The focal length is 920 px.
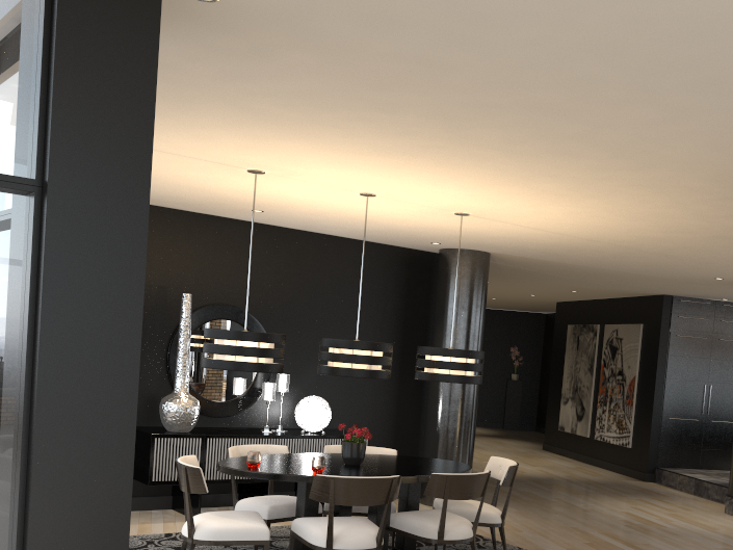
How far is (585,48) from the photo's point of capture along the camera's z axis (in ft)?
10.8

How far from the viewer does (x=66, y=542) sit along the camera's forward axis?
2.76 metres

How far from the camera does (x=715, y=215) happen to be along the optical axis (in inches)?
250

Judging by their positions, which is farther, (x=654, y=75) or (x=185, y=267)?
(x=185, y=267)

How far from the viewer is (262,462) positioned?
6423 millimetres

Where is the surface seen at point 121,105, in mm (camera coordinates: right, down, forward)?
(-730, -496, 2904)

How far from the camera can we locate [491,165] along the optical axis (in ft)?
17.7

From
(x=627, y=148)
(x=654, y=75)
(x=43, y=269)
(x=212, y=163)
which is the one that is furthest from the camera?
(x=212, y=163)

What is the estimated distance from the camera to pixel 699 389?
1313 cm

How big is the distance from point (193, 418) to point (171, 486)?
853mm

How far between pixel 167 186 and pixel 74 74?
452 centimetres

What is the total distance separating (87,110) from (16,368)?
0.79 m

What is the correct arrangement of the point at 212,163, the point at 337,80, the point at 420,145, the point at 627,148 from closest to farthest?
the point at 337,80 < the point at 627,148 < the point at 420,145 < the point at 212,163

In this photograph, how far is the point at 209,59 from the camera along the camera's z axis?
3899 mm

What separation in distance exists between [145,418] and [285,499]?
6.83ft

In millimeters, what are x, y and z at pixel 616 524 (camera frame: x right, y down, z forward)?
(2593, 2575, 9166)

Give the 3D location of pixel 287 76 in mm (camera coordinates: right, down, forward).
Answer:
(-324, -815, 4022)

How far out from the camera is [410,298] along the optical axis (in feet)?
32.9

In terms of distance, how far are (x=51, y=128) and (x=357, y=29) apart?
3.70 ft

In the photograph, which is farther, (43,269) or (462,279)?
(462,279)

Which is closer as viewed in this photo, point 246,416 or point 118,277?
point 118,277

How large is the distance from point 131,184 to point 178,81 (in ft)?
4.87

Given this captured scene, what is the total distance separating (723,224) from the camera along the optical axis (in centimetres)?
665
